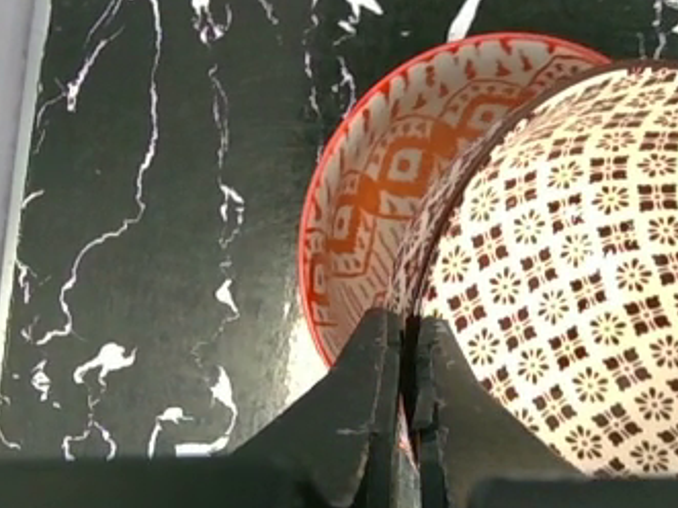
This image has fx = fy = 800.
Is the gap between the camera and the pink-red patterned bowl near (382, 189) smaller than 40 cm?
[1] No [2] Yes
2
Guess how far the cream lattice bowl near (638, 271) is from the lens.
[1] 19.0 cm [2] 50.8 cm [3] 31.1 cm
1
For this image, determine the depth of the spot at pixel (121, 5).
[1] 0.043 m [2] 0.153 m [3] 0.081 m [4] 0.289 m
4
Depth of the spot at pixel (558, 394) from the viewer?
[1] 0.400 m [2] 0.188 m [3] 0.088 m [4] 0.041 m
2
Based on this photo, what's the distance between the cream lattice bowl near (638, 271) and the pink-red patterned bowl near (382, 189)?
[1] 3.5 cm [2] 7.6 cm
2
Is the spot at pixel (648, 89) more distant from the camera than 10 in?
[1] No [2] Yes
1
